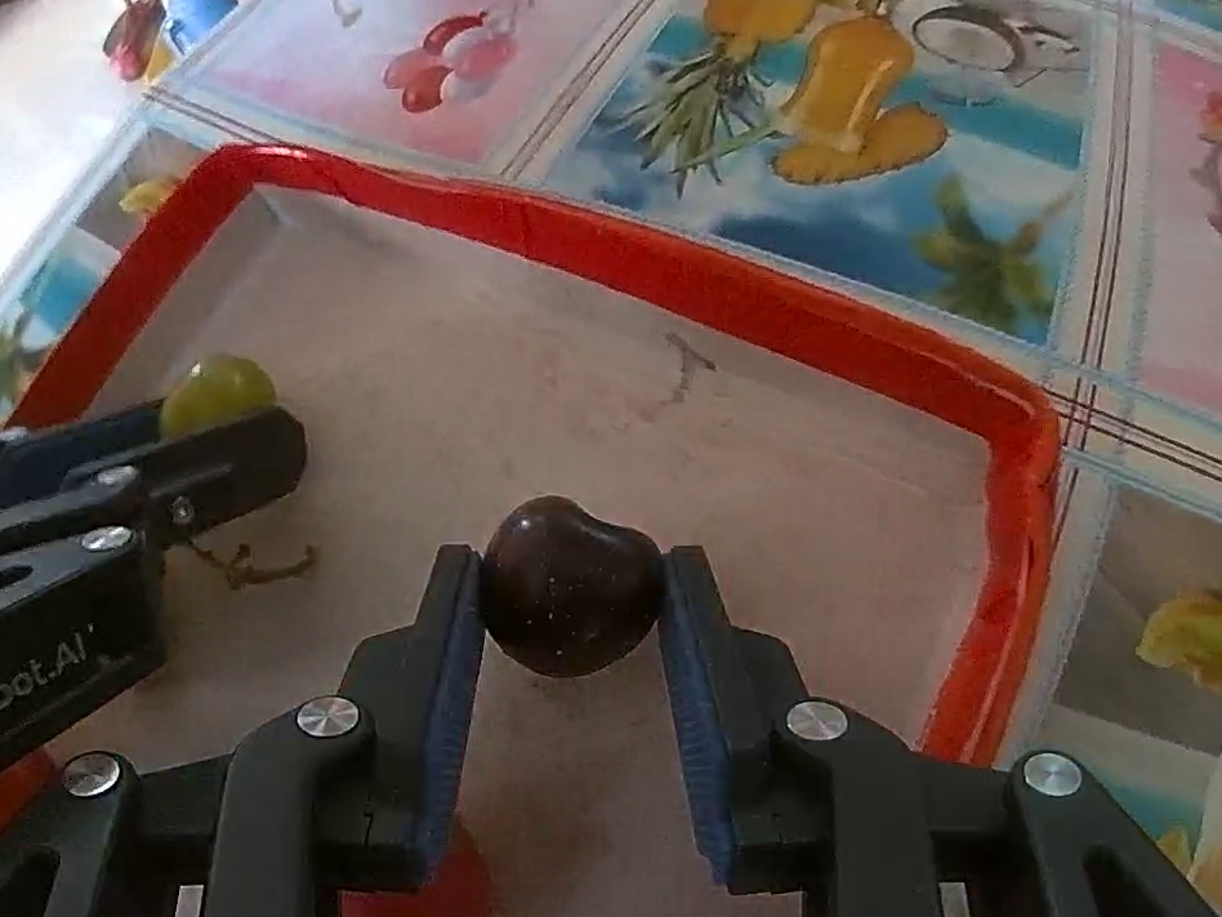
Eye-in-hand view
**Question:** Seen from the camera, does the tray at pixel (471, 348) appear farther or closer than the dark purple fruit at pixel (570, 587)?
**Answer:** farther

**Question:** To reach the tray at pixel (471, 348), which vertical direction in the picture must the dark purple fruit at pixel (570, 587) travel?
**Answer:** up

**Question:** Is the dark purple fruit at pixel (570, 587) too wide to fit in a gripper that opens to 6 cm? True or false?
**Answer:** false

